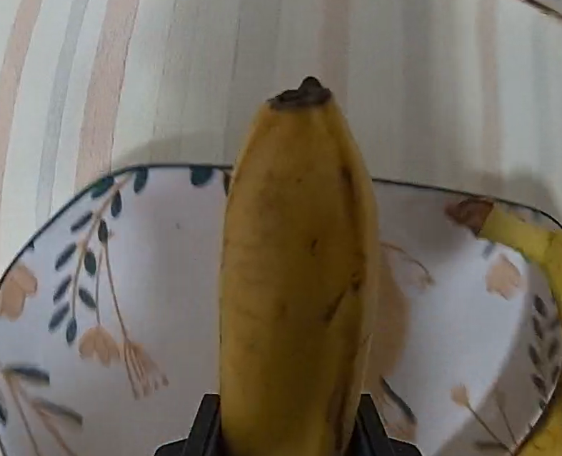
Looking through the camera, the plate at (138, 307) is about 0.155 m away.
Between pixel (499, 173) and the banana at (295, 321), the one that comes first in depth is the banana at (295, 321).
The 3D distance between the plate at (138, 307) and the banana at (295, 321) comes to 0.096 m.
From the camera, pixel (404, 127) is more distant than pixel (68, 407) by 0.047 m.
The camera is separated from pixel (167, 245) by 0.155 m.
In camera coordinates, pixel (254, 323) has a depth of 0.079 m.
